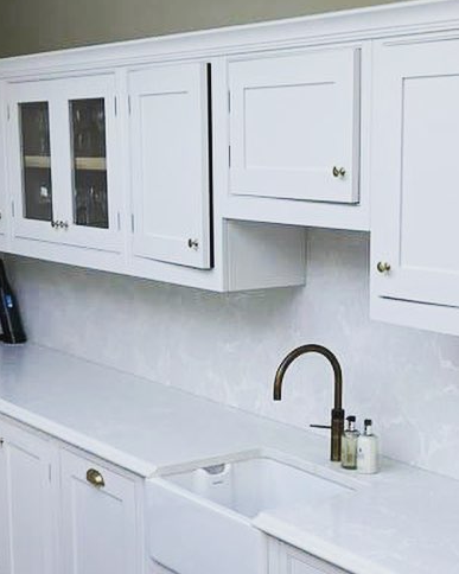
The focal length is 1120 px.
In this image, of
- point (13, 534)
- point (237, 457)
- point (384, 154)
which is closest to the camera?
point (384, 154)

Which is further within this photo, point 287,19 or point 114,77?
point 114,77

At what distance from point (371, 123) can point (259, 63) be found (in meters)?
0.47

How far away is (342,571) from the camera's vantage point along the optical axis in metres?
2.41

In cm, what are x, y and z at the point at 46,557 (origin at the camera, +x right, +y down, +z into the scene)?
(-61, 91, 374)

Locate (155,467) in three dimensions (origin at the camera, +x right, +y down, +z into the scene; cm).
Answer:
(-20, 50, 308)

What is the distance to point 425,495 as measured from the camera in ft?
9.15

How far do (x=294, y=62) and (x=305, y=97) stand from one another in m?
0.10

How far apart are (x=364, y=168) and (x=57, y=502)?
1645 millimetres

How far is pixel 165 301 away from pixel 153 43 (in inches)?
43.5

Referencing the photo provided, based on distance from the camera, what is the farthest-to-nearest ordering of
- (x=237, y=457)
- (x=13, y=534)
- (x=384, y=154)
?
(x=13, y=534), (x=237, y=457), (x=384, y=154)

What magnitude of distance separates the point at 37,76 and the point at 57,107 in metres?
0.20

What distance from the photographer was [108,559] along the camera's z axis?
3370 millimetres

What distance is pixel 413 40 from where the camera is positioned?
247 centimetres

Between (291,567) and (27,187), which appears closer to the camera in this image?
(291,567)

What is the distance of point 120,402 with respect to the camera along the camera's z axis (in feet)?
12.7

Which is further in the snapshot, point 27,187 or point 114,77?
point 27,187

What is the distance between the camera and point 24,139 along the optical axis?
4.18 metres

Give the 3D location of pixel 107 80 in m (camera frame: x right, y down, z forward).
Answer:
(-0.38, -0.65, 3.60)

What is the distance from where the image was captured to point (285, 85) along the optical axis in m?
2.85

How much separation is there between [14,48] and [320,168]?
8.88ft

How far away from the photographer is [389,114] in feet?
8.34

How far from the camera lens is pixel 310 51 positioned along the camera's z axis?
277 cm
